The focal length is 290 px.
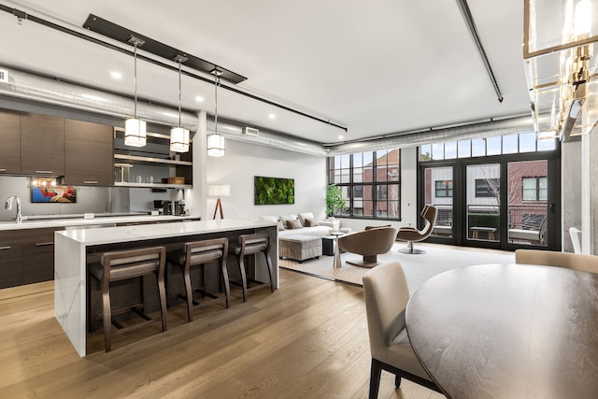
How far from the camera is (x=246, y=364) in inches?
86.0

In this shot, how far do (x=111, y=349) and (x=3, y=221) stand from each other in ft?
11.1

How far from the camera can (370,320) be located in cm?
151

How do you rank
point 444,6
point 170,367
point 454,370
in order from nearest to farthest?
point 454,370, point 170,367, point 444,6

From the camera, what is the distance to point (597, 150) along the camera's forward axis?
9.58 feet

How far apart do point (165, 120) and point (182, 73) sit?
1332mm

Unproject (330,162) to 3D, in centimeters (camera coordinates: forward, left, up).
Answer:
(988, -107, 127)

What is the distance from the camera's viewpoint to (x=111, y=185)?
480 cm

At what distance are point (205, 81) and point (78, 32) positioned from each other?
150cm

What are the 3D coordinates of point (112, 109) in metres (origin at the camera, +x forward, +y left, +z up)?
(4.36, 2.80, 1.35)

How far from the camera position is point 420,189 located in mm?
7996

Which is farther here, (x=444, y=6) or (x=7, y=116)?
(x=7, y=116)

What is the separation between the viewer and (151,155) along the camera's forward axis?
18.4 feet

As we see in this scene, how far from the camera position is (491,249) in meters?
6.79

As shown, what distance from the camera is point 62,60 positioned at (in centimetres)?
348

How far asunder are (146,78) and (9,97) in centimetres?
188

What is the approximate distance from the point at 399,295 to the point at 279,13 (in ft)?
8.60

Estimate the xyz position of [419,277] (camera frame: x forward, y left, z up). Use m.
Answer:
(4.45, -1.84, -1.20)

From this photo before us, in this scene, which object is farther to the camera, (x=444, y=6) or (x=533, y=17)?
(x=444, y=6)

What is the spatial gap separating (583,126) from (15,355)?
5.05 m

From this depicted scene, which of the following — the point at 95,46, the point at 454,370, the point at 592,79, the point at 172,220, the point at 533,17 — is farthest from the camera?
the point at 172,220

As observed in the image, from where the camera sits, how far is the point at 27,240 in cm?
396

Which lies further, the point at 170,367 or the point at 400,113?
the point at 400,113
